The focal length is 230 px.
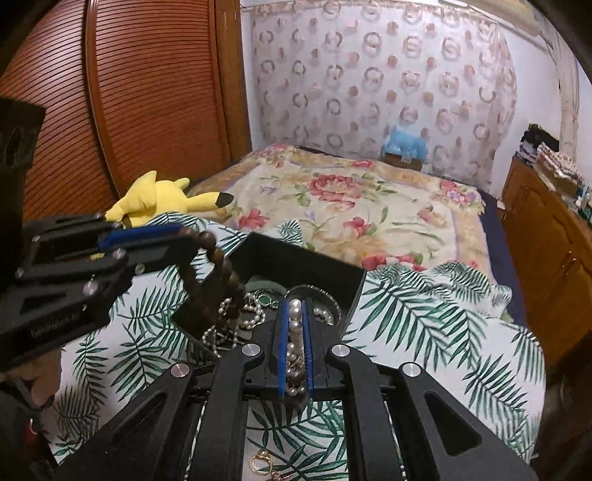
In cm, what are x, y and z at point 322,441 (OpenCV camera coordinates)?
(2.3, 15.6, 13.6)

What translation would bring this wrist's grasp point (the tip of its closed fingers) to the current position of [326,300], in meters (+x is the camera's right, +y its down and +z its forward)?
(0.031, 0.015, 0.099)

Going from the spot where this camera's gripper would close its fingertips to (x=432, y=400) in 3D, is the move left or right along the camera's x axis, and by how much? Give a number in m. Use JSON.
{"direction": "right", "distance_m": 0.044}

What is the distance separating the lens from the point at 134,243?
9.9 cm

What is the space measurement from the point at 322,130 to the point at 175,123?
136.3 centimetres

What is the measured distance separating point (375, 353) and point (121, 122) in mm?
1062

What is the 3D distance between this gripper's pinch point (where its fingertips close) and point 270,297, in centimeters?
11.6

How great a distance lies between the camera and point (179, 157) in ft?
3.15

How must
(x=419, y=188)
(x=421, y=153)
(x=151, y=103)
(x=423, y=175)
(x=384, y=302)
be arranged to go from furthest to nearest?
1. (x=421, y=153)
2. (x=423, y=175)
3. (x=419, y=188)
4. (x=151, y=103)
5. (x=384, y=302)

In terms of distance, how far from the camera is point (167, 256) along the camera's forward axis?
0.359 feet

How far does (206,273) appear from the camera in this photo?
28.0 centimetres

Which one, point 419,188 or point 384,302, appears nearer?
point 384,302

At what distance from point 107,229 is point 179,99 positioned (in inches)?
42.81

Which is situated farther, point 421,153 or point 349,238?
point 421,153

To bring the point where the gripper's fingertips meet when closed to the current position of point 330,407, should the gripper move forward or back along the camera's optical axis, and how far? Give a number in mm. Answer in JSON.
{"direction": "forward", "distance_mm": 29}

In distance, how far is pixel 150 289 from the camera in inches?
10.37

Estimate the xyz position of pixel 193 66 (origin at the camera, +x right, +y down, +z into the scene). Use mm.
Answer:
(-508, -919, 779)

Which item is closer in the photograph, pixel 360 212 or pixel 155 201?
pixel 155 201

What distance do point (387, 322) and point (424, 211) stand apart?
827mm

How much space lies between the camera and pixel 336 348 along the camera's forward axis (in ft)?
0.26

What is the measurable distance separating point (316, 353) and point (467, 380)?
7.80 inches

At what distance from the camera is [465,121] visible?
1.19m

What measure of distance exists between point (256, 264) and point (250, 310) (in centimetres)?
5.9

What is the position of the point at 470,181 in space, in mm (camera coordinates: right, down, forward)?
(1478, -571, 1435)

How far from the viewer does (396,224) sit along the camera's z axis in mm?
800

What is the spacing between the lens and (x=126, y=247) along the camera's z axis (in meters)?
0.10

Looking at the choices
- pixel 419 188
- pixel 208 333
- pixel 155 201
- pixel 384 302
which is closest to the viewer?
pixel 208 333
